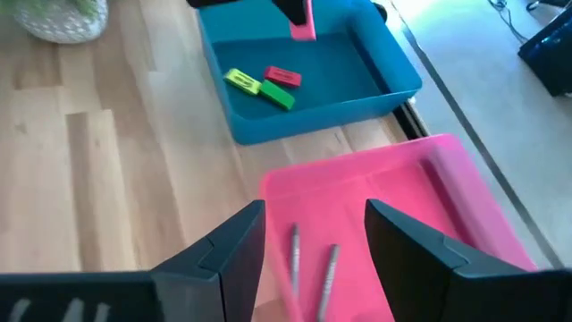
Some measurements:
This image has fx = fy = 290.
TCP centering move for the pink eraser at 279,75 - 2.9 centimeters to the left and 2.6 centimeters up
left or right from the gripper to the pink plastic bin at 417,174 - right
camera-to-pink eraser at 279,75 distance - 39.8 centimeters
